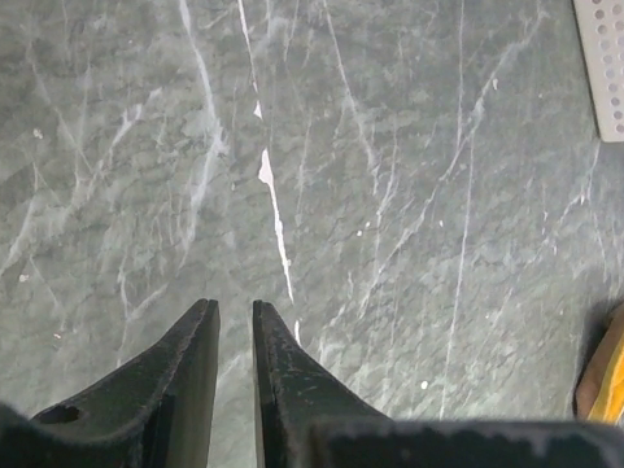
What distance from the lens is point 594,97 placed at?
0.62 metres

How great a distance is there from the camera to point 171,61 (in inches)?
11.97

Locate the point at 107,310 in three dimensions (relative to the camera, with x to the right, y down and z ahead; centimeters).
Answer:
(-10.8, 4.0, 28.4)

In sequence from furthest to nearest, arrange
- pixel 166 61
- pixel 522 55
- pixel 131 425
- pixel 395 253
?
pixel 522 55
pixel 395 253
pixel 166 61
pixel 131 425

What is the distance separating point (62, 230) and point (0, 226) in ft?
0.10

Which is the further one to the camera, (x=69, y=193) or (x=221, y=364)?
(x=221, y=364)

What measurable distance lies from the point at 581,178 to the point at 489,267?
0.19 meters

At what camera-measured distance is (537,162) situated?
55.9cm

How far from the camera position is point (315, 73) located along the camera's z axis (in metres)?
0.37

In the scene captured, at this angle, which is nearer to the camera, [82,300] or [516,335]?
[82,300]

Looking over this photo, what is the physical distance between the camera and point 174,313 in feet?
1.02

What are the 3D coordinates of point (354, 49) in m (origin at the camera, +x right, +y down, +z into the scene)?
(0.028, -0.127, 0.395)

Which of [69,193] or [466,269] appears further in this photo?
[466,269]

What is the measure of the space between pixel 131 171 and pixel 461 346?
325mm

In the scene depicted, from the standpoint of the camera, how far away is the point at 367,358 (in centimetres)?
41.4

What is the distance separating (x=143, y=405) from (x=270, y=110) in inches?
11.42

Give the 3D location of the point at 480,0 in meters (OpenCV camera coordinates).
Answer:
(0.140, -0.196, 0.488)

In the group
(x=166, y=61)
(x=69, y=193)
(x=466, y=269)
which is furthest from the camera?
(x=466, y=269)

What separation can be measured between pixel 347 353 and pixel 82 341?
0.19 metres

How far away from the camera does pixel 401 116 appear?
1.405 ft

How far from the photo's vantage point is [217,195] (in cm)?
32.6

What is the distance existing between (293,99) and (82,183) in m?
0.15

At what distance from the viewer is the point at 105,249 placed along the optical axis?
28.3 centimetres
